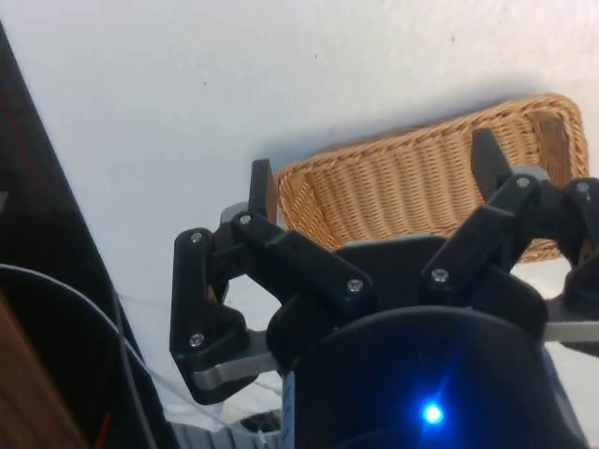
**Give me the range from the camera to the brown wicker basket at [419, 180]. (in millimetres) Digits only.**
612

